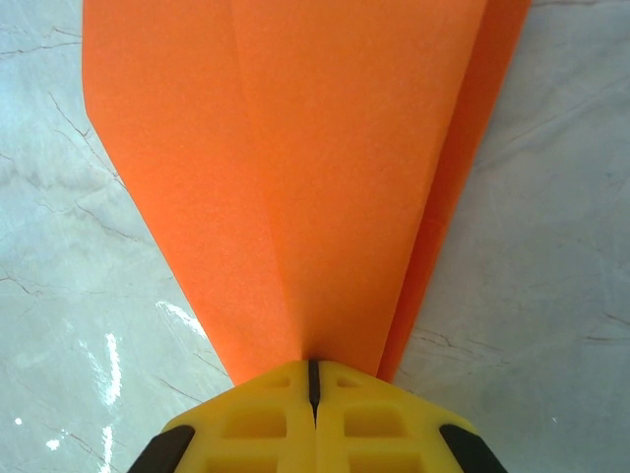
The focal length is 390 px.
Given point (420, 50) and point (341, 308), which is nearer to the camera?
point (420, 50)

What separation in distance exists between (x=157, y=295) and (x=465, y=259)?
84 millimetres

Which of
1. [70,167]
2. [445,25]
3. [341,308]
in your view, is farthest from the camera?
[70,167]

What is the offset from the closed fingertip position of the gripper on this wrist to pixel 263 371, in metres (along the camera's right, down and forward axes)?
(-0.014, -0.001, 0.007)

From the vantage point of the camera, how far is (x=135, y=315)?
0.391 ft

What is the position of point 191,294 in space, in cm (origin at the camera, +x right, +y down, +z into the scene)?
(-3.2, 1.5, 10.4)

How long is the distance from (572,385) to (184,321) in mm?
92

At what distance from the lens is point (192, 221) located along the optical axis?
0.10 m

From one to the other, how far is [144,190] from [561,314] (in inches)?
3.79

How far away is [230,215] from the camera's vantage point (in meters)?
0.09

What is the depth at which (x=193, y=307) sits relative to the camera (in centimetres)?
10.5

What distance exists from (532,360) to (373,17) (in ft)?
0.22

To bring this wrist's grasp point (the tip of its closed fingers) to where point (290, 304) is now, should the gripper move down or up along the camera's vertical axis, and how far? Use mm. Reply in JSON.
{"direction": "up", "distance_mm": 20}

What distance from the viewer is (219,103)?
0.08 meters

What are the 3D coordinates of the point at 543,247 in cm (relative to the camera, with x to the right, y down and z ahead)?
(3.9, 0.2, 6.4)

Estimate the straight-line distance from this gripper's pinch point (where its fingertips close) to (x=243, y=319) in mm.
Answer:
24

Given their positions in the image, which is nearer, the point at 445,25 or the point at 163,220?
the point at 445,25

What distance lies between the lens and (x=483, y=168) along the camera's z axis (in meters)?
0.07

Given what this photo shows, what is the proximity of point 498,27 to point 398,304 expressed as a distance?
2.01 inches

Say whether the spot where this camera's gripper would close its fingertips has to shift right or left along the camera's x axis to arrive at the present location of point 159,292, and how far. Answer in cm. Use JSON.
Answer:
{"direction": "left", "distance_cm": 4.5}

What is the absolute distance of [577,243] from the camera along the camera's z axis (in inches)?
2.44

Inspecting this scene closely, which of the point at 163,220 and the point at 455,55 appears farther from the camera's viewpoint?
the point at 163,220

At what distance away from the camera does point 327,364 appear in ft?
0.29

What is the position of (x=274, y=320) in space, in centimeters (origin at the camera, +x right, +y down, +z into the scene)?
(-0.9, 2.0, 9.4)

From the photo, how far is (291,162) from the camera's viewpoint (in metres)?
0.08

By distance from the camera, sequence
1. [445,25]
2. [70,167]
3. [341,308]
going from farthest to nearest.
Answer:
1. [70,167]
2. [341,308]
3. [445,25]

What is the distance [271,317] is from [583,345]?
63 mm
